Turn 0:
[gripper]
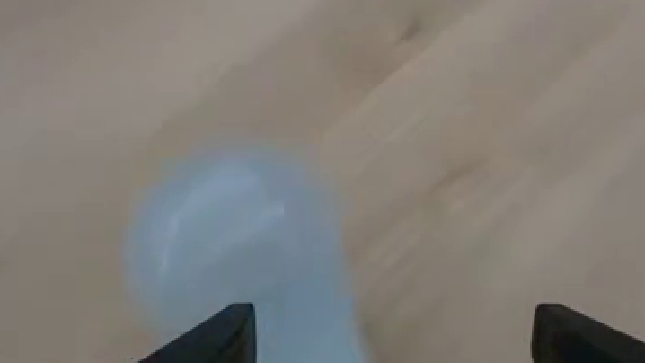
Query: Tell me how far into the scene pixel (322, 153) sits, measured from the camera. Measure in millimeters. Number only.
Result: 206
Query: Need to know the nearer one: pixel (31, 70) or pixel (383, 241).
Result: pixel (383, 241)
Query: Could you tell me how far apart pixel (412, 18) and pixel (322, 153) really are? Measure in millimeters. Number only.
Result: 68
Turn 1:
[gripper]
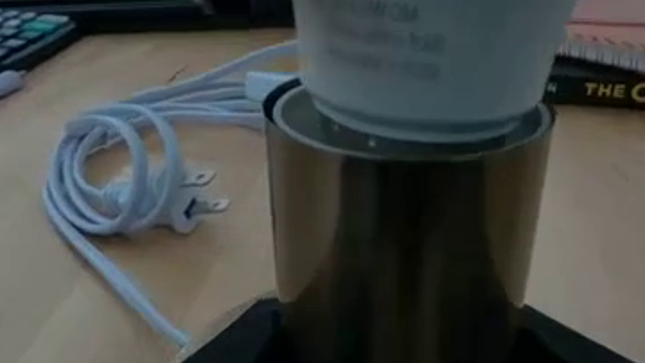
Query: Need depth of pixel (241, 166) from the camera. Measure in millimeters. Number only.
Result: 258
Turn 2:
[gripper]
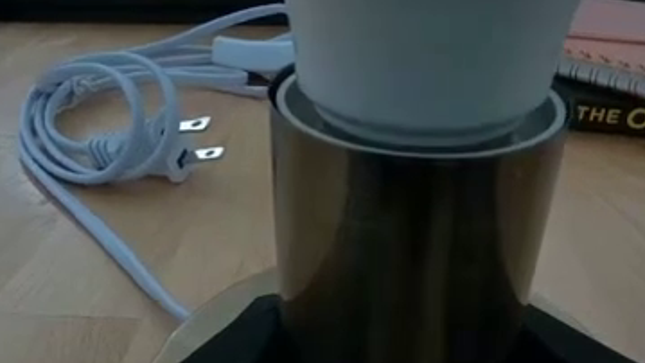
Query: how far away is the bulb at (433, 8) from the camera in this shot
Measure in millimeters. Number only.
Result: 59
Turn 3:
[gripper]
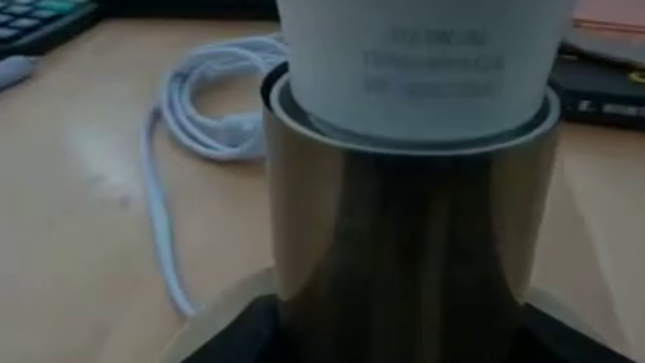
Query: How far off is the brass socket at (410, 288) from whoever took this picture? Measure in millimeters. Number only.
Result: 70
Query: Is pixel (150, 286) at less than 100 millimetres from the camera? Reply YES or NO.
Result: NO.
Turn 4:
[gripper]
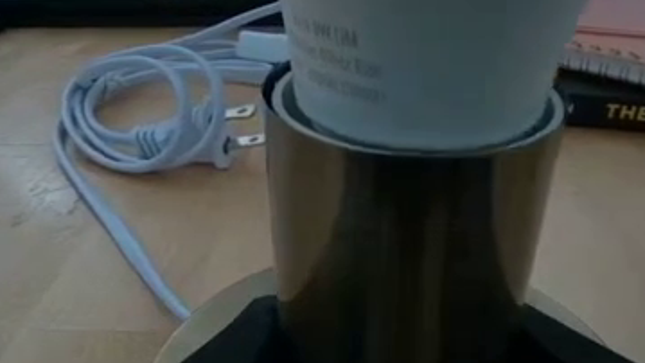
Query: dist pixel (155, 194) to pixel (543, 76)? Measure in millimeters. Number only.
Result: 163
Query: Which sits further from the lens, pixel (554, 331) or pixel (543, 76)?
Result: pixel (554, 331)
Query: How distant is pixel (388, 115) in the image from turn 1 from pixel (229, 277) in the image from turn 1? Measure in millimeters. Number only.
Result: 132
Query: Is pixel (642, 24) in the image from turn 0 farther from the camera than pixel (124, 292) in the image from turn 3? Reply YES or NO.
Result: YES.
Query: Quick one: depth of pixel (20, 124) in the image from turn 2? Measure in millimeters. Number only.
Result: 250
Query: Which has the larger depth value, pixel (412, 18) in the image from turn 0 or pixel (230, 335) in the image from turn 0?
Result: pixel (412, 18) in the image from turn 0
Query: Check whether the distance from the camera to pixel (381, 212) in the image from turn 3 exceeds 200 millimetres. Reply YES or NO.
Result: NO.
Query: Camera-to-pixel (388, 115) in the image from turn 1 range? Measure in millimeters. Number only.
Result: 67
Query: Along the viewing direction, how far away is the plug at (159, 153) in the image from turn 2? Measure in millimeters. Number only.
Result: 214
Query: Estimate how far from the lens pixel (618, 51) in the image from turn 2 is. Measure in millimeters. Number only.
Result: 263
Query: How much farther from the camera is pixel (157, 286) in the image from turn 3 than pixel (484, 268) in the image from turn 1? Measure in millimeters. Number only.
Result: 86
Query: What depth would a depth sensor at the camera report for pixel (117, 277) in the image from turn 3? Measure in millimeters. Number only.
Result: 165
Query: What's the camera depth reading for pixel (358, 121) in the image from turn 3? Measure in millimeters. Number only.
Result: 64
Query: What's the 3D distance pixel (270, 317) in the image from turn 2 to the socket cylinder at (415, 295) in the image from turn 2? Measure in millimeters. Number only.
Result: 32
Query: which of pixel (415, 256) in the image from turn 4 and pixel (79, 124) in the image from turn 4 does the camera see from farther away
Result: pixel (79, 124) in the image from turn 4
